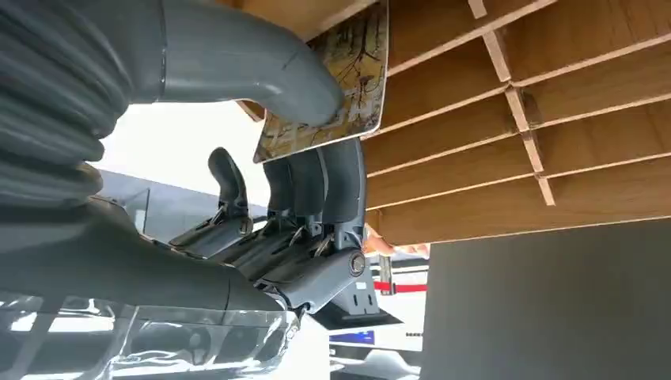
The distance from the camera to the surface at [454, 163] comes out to 18 centimeters.
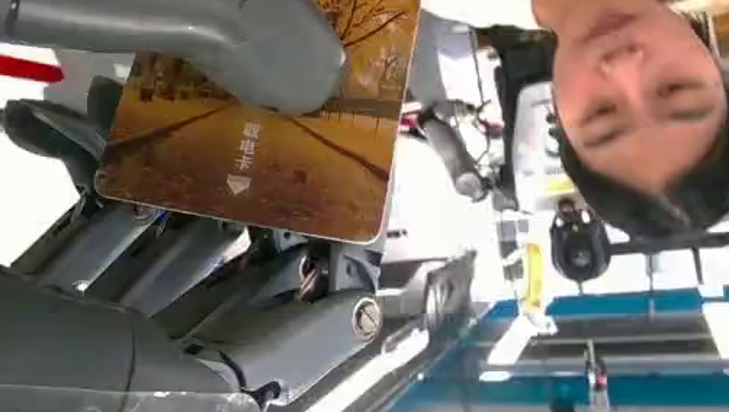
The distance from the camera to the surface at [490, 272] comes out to 569 centimeters.
